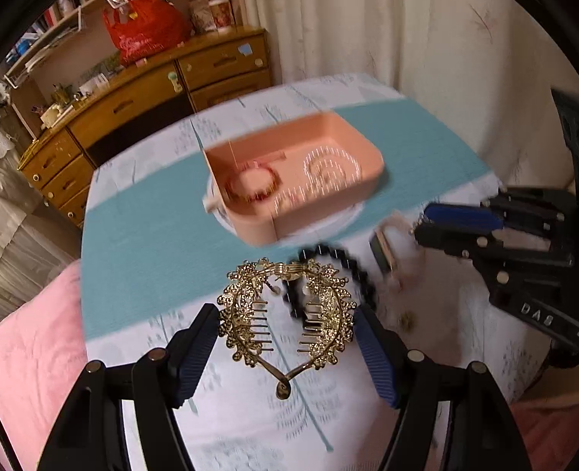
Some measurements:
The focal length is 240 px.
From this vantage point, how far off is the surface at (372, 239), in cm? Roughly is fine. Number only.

22

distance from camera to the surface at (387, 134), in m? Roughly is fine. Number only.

0.33

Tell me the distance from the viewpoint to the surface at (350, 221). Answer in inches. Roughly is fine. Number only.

10

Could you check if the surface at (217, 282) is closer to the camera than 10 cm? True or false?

false

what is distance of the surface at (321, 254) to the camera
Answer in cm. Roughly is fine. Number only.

22

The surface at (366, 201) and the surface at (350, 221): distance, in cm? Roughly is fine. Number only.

4

